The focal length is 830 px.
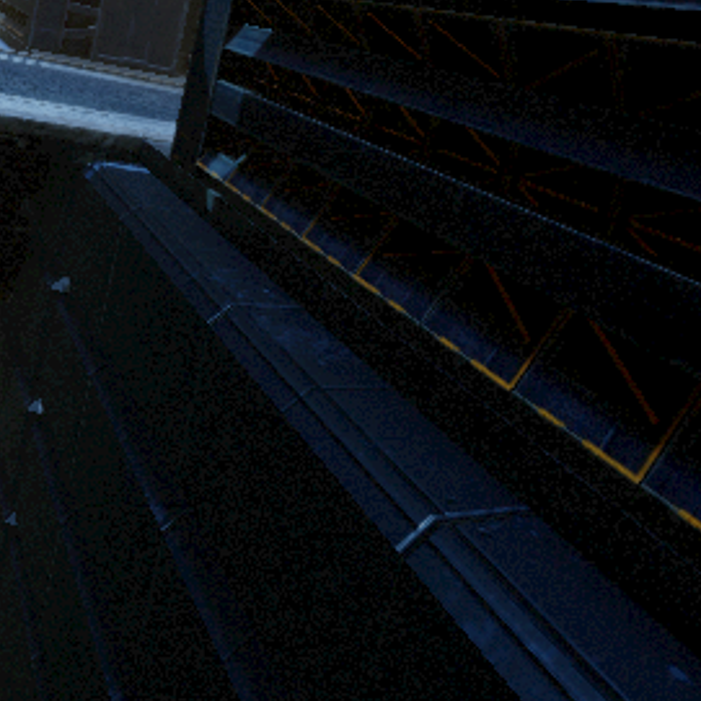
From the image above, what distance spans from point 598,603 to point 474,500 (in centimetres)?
44

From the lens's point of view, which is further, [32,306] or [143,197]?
[32,306]

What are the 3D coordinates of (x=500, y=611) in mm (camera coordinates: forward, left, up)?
(2036, -343, -563)

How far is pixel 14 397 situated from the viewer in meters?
6.79

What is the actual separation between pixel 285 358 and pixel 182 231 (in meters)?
1.58

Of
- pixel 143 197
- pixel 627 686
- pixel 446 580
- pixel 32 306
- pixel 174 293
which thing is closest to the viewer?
pixel 627 686

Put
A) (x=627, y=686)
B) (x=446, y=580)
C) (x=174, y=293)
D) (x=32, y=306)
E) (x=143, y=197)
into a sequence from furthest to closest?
(x=32, y=306) → (x=143, y=197) → (x=174, y=293) → (x=446, y=580) → (x=627, y=686)

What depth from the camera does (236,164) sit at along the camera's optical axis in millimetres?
4478

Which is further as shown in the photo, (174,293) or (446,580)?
(174,293)

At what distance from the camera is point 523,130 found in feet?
8.22

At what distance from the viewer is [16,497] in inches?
262

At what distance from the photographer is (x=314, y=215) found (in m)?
3.70

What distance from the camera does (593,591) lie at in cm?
216

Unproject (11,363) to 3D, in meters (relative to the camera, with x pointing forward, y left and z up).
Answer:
(7.02, 2.78, -0.04)

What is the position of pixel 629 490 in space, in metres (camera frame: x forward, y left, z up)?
(2.32, -0.75, -0.34)

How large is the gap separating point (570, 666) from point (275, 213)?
2.57 metres

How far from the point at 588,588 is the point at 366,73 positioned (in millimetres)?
2142

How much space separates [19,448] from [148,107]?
3.19m

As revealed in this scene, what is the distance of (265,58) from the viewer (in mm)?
4131

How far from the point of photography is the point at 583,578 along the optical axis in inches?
86.7

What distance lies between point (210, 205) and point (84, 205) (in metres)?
1.21

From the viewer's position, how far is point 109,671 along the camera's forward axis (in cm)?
433
